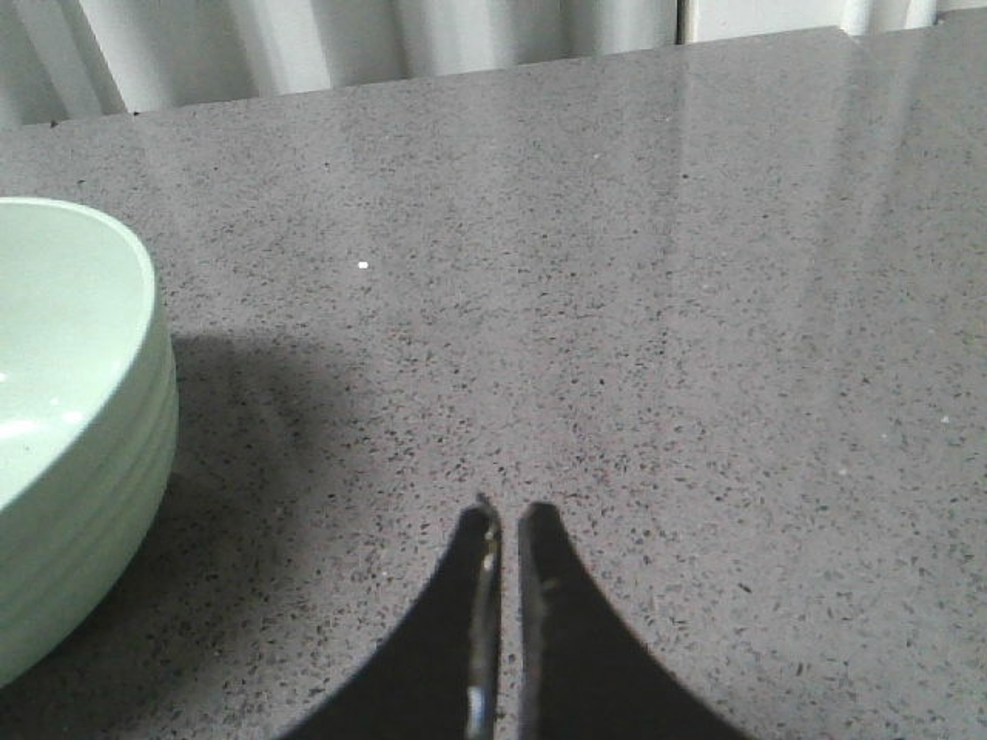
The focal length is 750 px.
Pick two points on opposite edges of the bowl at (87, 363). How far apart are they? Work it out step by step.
Real size ≈ 13.3 cm
Edge pixels: (88, 208), (88, 612)
Size in the image = 612 - 208 = 404 px
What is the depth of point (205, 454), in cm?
30.5
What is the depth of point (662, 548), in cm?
25.2
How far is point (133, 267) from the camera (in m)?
0.246
